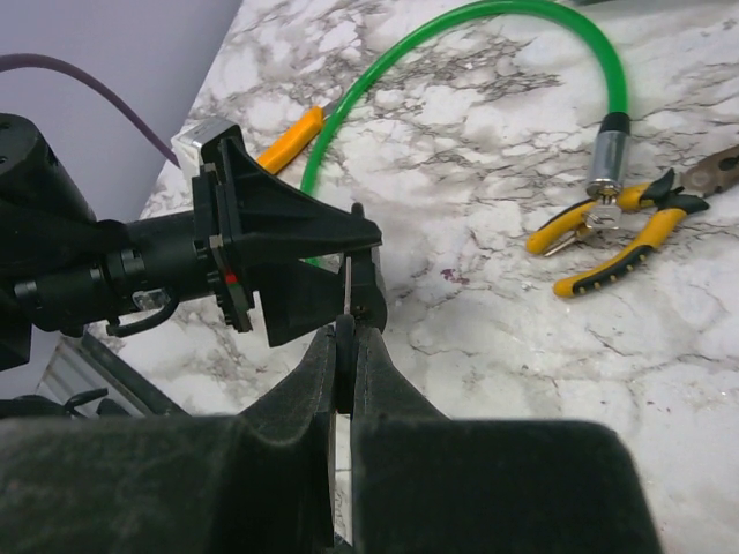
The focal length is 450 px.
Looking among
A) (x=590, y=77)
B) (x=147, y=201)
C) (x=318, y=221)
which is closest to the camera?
(x=318, y=221)

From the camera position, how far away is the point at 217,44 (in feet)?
2.431

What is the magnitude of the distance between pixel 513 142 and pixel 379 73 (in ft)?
0.601

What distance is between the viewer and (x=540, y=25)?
14.68 inches

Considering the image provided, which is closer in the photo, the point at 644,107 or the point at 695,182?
the point at 695,182

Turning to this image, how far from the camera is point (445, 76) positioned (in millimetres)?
414

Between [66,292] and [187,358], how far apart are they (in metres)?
0.252

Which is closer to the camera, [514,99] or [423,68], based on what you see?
[514,99]

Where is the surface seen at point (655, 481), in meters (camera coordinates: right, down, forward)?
(0.150, 0.107, 0.238)

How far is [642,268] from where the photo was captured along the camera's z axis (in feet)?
0.897

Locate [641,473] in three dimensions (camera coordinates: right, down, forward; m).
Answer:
(0.145, 0.105, 0.242)

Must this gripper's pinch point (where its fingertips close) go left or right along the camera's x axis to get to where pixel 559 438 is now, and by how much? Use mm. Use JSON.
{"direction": "right", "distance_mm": 20}

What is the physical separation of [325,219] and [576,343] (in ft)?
0.567

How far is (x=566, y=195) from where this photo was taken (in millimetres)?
315

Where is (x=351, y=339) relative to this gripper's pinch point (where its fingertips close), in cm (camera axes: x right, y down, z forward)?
(0.0, -0.3, -2.1)

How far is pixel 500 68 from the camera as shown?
382 millimetres

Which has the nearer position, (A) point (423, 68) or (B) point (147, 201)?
(A) point (423, 68)

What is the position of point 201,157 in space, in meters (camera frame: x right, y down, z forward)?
(-0.119, -0.085, 0.311)

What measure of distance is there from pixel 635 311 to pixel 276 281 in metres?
0.230

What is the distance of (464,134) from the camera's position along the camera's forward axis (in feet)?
1.247

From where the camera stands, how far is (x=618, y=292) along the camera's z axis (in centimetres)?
27.7

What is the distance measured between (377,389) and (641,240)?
23.8cm

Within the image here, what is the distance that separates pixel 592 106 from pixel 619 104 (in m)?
0.030

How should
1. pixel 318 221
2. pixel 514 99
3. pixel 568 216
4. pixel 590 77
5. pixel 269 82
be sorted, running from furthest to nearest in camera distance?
pixel 269 82, pixel 514 99, pixel 590 77, pixel 568 216, pixel 318 221

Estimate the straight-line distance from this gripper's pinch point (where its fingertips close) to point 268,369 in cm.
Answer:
29.2

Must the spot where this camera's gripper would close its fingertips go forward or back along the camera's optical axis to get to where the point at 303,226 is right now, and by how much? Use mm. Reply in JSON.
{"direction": "forward", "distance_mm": 109}

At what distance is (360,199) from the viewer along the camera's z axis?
423 millimetres
